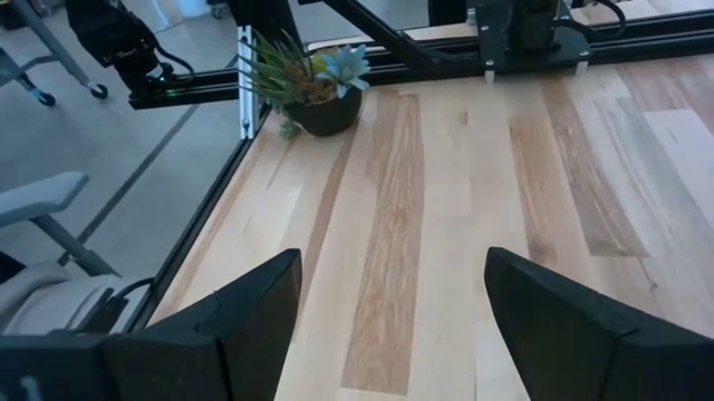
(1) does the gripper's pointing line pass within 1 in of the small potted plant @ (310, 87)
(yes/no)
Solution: No.
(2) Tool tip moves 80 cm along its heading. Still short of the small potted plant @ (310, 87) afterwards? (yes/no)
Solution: No.
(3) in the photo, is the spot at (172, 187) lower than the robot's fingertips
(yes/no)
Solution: No.
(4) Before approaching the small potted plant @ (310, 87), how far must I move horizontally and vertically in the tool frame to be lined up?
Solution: Left 2.7 in, up 1.4 in.
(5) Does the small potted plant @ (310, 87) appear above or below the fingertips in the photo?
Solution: Above.
